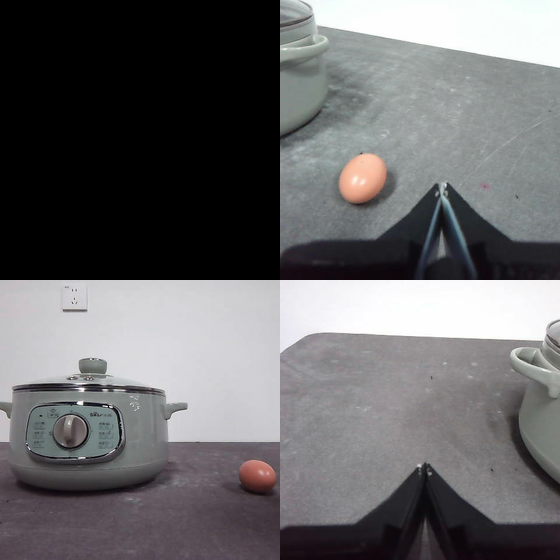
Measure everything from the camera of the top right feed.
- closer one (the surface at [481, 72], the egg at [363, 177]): egg at [363, 177]
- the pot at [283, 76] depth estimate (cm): 29.9
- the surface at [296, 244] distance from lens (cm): 23.5
